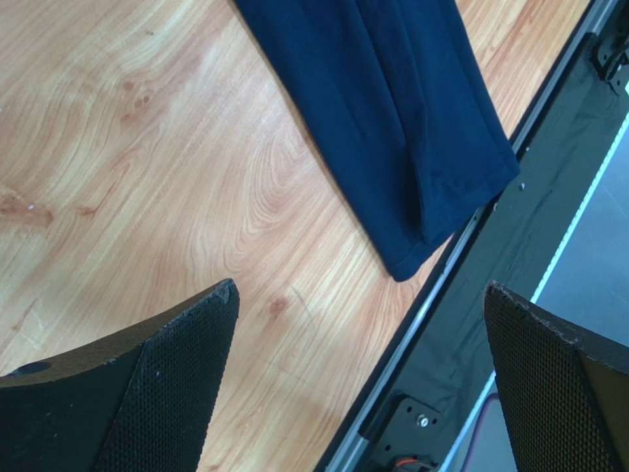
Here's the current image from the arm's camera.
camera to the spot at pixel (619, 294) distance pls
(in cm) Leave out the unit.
53.5

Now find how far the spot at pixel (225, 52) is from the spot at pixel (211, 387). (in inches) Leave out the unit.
9.0

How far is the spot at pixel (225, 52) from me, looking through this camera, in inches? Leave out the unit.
11.2

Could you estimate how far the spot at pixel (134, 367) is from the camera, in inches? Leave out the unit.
3.4

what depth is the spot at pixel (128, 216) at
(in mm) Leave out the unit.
277

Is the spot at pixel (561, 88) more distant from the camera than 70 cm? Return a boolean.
false

